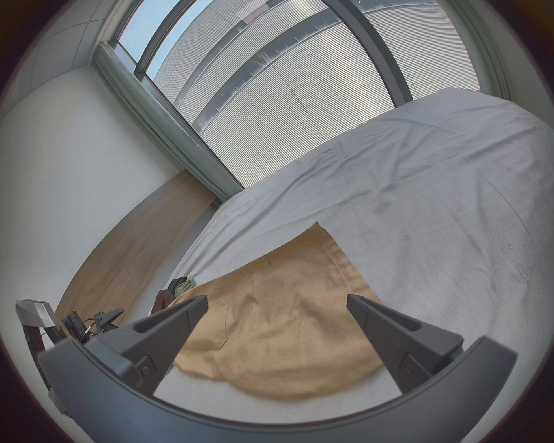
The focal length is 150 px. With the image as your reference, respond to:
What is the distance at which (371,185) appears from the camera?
0.986 feet

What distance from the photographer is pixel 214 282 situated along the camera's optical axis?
336mm

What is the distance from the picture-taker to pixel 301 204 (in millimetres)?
443

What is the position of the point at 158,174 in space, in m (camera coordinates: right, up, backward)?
(-0.988, 0.396, -1.017)

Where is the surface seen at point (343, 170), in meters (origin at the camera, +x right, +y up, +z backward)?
(0.209, 0.159, -0.427)

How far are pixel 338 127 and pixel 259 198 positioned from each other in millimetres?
696

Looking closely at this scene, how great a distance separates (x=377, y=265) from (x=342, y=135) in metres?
0.77

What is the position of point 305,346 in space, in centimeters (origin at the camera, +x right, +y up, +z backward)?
(3.5, -14.9, -14.4)

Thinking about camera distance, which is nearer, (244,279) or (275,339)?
(275,339)

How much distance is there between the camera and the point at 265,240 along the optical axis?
0.42m

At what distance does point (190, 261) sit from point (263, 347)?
71.7cm

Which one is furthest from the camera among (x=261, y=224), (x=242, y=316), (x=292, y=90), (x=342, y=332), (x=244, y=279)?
(x=292, y=90)

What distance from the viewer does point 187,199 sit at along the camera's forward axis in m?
1.10

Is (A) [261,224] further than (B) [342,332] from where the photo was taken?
Yes

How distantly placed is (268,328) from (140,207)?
112.6cm

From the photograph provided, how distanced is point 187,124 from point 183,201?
678 millimetres

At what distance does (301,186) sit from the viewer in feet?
1.74

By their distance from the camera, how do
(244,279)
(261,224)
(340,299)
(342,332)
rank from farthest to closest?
(261,224)
(244,279)
(340,299)
(342,332)

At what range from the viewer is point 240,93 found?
2.646 feet

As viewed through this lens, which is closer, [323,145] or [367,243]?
[367,243]

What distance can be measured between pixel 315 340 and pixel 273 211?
0.42 meters

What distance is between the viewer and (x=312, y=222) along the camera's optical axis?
347 mm

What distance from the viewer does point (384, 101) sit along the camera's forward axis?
2.094 ft
